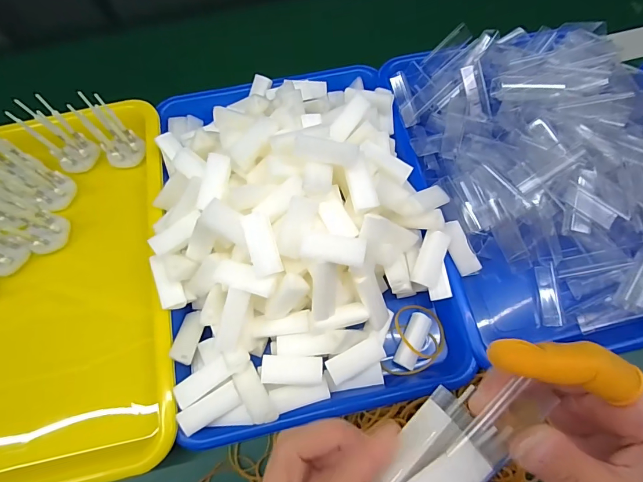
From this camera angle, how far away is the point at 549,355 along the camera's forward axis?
158 mm

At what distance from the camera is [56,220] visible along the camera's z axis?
0.359m

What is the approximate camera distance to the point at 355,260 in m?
0.259

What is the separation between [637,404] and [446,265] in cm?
16.5

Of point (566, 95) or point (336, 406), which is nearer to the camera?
point (336, 406)

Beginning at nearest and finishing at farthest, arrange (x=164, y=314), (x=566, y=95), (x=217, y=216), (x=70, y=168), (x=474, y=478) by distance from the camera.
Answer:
(x=474, y=478), (x=217, y=216), (x=164, y=314), (x=566, y=95), (x=70, y=168)

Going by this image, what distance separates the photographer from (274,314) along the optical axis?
291 millimetres

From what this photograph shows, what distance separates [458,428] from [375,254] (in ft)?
0.438

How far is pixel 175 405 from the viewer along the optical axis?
279mm

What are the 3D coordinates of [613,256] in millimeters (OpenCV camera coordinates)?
(247, 13, 308)

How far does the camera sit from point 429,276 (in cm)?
30.2

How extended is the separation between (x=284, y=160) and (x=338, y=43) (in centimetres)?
148.2

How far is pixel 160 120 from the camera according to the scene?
38.4cm

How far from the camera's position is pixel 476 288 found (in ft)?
1.079

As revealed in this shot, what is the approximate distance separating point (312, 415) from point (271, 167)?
18.9cm

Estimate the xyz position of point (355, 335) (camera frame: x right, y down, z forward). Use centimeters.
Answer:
(2.6, 7.3, 28.6)

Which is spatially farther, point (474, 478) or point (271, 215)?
point (271, 215)

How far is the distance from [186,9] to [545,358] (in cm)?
156.0

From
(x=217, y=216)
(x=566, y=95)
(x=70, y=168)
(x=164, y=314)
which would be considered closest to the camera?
(x=217, y=216)

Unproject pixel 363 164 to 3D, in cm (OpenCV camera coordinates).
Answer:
(3.2, -5.8, 28.2)

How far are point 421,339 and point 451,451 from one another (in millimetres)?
139

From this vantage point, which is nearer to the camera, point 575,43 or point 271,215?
point 271,215

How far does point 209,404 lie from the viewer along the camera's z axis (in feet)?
0.913
